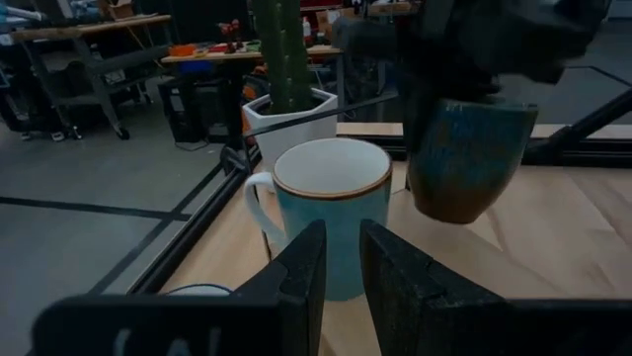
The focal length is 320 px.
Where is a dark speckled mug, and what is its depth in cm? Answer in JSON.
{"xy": [469, 157], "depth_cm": 24.2}
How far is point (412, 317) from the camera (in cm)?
6.4
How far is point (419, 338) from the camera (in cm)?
6.2
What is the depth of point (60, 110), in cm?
304.6
